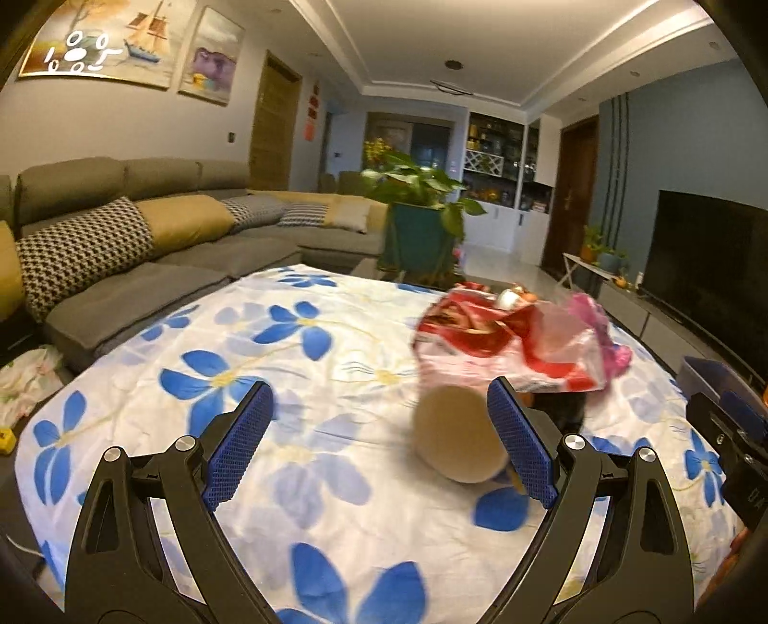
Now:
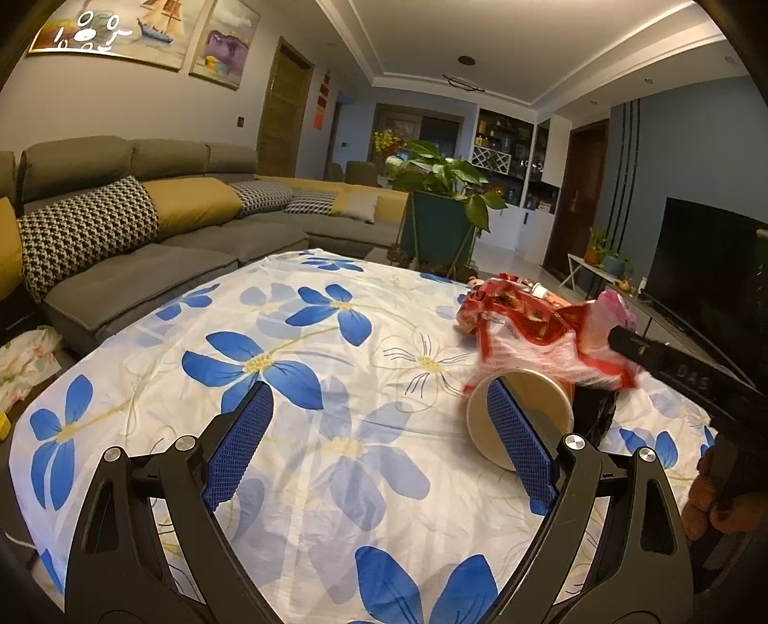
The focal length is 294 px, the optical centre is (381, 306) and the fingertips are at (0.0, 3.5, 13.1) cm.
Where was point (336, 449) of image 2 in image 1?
[286, 455]
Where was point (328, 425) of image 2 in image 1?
[281, 434]
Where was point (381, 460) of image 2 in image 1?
[327, 467]
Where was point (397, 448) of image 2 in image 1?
[343, 456]
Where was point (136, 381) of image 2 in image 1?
[120, 395]
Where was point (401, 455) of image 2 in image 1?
[346, 463]
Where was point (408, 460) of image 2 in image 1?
[352, 467]
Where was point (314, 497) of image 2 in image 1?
[260, 496]
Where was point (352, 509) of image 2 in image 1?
[293, 509]
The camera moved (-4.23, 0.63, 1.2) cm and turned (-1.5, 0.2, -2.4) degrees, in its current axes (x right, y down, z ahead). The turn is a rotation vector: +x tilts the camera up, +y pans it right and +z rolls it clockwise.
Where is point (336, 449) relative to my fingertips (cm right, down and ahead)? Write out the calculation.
In image 1: (286, 455)
Lens distortion: too large to triangulate
Estimated depth ≈ 16.3 cm
Right of the camera ≈ -2.8 cm
Down from the camera ≈ 8.7 cm
Offset = (right, down, depth) - fingertips = (-2.8, 8.7, 16.3) - (0.0, 3.5, 13.1) = (-2.8, 5.2, 3.2) cm
If I closed now, would that point be between the fingertips? no
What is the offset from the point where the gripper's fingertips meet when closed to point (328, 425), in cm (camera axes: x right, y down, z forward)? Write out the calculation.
In image 1: (281, 434)
Lens distortion: too large to triangulate
Estimated depth ≈ 17.6 cm
Right of the camera ≈ -3.4 cm
Down from the camera ≈ 7.7 cm
Offset = (right, down, depth) - fingertips = (-3.4, 7.7, 17.6) - (0.0, 3.5, 13.1) = (-3.4, 4.2, 4.5) cm
If I closed now, would that point be between the fingertips? no
